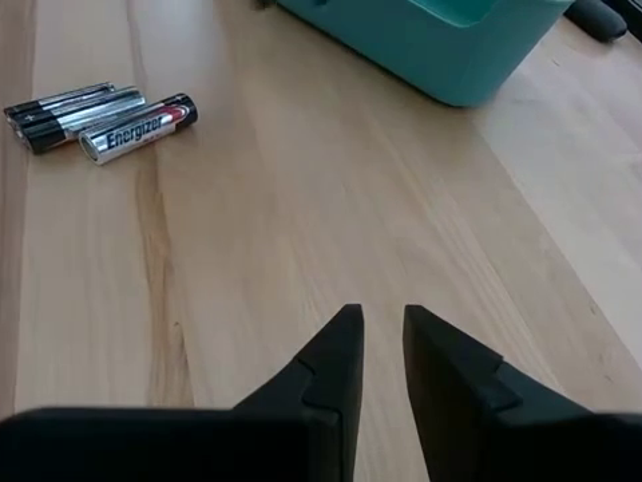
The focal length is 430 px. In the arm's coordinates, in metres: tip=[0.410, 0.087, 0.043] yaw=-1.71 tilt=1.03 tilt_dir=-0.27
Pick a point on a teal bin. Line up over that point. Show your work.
Teal bin: at (452, 44)
Going straight down, the gripper lands at: (341, 389)
Gap right in the picture: about 0.054 m
Gap up in the picture: about 0.180 m
Picture right, in the arm's axes = (cos(yaw), sin(yaw)) = (cos(-1.71), sin(-1.71)) = (-0.139, -0.990)
Picture up, in the arm's axes = (-sin(yaw), cos(yaw)) = (0.990, -0.139)
Move = gap right * picture right + gap up * picture up = 0.054 * (-0.139, -0.990) + 0.180 * (0.990, -0.139) = (0.171, -0.078) m
Goal = tip + move = (0.410, 0.087) + (0.171, -0.078) = (0.581, 0.009) m
Length of the move = sqrt(0.171^2 + (-0.078)^2) = 0.188 m
Lined up already (within 0.02 m)? 0.188 >= 0.02, so no
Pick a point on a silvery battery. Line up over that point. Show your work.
Silvery battery: at (48, 127)
Going straight down, the gripper lands at: (341, 389)
Gap right in the picture: about -0.124 m
Gap up in the picture: about 0.090 m
Picture right, in the arm's axes = (cos(yaw), sin(yaw)) = (cos(-1.71), sin(-1.71)) = (-0.139, -0.990)
Picture up, in the arm's axes = (-sin(yaw), cos(yaw)) = (0.990, -0.139)
Move = gap right * picture right + gap up * picture up = -0.124 * (-0.139, -0.990) + 0.090 * (0.990, -0.139) = (0.106, 0.110) m
Goal = tip + move = (0.410, 0.087) + (0.106, 0.110) = (0.516, 0.197) m
Length of the move = sqrt(0.106^2 + 0.110^2) = 0.153 m
Lined up already (within 0.02 m)? 0.153 >= 0.02, so no
